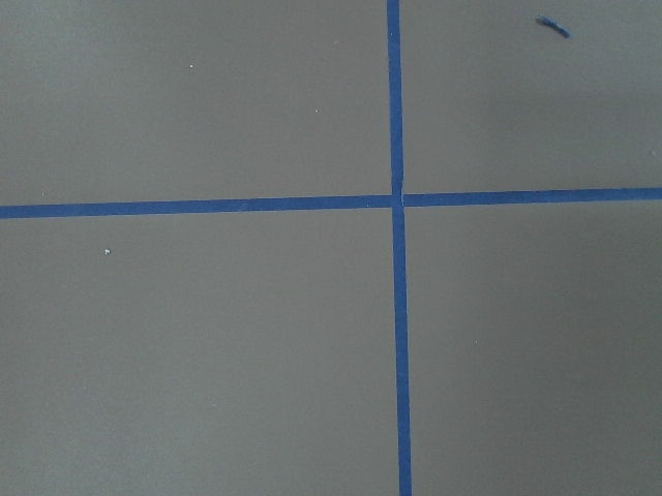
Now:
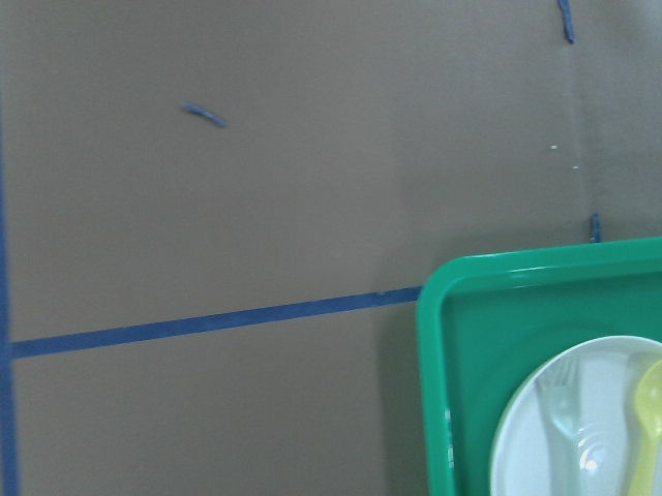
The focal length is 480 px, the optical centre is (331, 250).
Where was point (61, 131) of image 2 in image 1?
[442, 33]
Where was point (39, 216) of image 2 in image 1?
[422, 101]
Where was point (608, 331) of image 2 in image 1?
out of view
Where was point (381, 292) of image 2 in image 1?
out of view
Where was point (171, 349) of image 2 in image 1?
[511, 215]
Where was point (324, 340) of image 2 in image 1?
[631, 222]
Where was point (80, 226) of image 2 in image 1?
[451, 111]
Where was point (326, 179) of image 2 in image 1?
[648, 87]
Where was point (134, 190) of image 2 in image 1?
[494, 85]
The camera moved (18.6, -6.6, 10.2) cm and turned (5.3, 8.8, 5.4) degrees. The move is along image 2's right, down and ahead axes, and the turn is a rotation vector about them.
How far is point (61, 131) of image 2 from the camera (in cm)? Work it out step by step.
Match in image 1: (442, 33)
Lens distortion: small
With the camera's turn undone = (442, 33) rotated by (-5.3, -8.8, -5.4) degrees = (346, 83)
Parallax in x = 346 - 61 = 285 px
Pixels from centre = 346 - 331 = 15 px
Depth = (focal length * move right - pixels from centre * move ahead) / parallax = (480 * 18.6 - 15 * 10.2) / 285 = (8928 - 153) / 285 = 8775 / 285 = 30.8 cm
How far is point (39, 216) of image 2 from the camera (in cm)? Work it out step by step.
Match in image 1: (422, 101)
Lens distortion: small
With the camera's turn undone = (422, 101) rotated by (-5.3, -8.8, -5.4) degrees = (334, 146)
Parallax in x = 334 - 39 = 295 px
Pixels from centre = 334 - 331 = 3 px
Depth = (focal length * move right - pixels from centre * move ahead) / parallax = (480 * 18.6 - 3 * 10.2) / 295 = (8928 - 30.6) / 295 = 8897.4 / 295 = 30.2 cm
